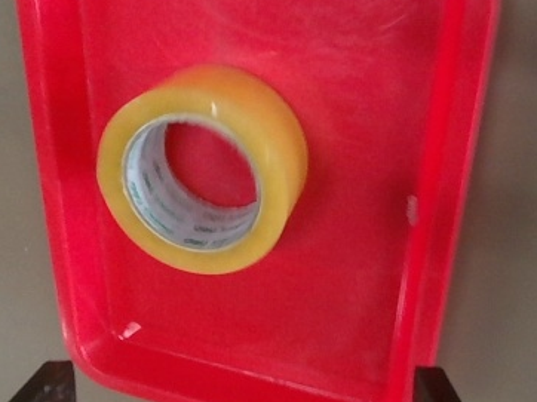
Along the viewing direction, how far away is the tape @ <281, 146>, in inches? roughly 12.5 inches
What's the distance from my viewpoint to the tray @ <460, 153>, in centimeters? roughly 29.4 centimeters
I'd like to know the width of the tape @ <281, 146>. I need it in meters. roughly 0.125 meters
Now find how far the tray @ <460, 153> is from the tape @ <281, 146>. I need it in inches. roughly 3.8 inches
